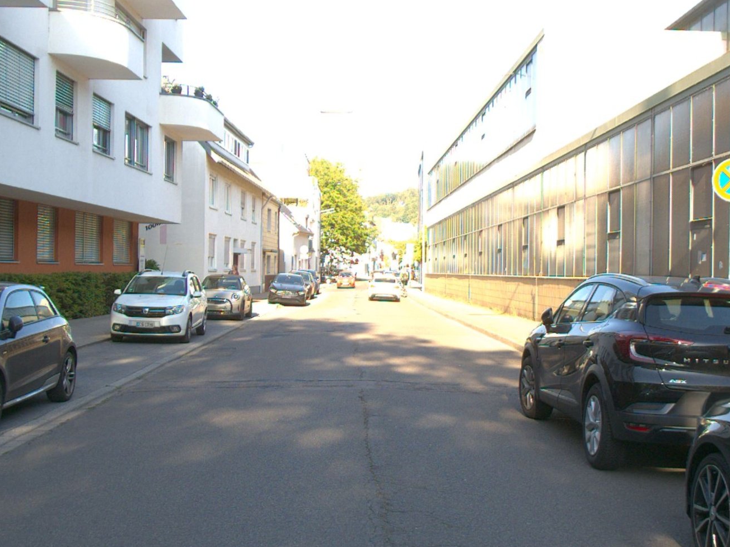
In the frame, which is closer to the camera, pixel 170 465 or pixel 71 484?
pixel 71 484

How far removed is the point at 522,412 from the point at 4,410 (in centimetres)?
557

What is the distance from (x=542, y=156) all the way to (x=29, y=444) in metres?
21.7

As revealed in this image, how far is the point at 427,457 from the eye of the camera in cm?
751

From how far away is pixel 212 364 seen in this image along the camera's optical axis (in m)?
15.5

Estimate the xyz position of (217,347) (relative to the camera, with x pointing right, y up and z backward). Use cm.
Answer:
(-315, -150, -1935)

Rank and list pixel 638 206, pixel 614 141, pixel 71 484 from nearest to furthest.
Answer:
pixel 71 484, pixel 638 206, pixel 614 141

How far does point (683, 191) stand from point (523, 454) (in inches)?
386

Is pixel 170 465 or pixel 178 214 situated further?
pixel 178 214

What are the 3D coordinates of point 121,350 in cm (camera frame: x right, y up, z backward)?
(-488, -147, -1818)

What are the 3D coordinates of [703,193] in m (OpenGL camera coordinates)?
(5.71, 1.29, -15.22)

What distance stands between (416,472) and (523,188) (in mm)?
24479

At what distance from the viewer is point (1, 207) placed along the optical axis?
22.7m

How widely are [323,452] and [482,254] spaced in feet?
108

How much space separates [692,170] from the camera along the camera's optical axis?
15602 mm

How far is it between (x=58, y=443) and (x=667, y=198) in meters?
12.7

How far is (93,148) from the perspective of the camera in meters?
24.7

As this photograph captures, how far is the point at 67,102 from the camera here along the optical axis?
23356mm

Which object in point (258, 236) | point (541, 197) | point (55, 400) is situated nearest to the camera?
point (55, 400)

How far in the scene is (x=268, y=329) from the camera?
2520 centimetres

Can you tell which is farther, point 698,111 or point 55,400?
point 698,111

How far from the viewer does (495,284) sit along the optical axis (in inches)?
1415

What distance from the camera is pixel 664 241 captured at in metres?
17.5
